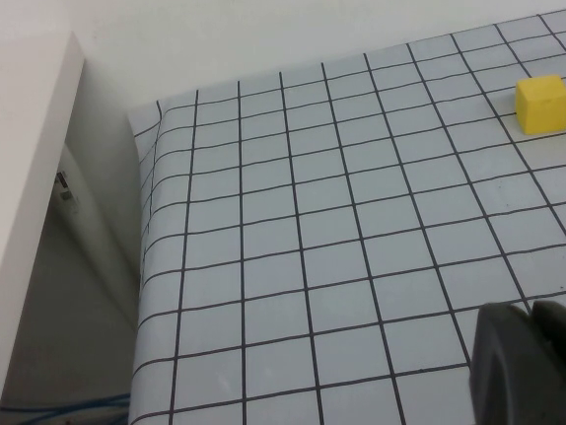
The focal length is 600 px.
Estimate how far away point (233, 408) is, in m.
0.393
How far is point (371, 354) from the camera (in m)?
0.406
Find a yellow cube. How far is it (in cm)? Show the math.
Location: (542, 104)
Edges: (543, 76), (543, 133)
Span in pixels = 133 - 76 = 57 px
Physical span ≈ 5.1 cm
Depth = focal length · physical span / span in pixels = 600 · 5.1 / 57 = 53.7 cm
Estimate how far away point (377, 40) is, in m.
0.697
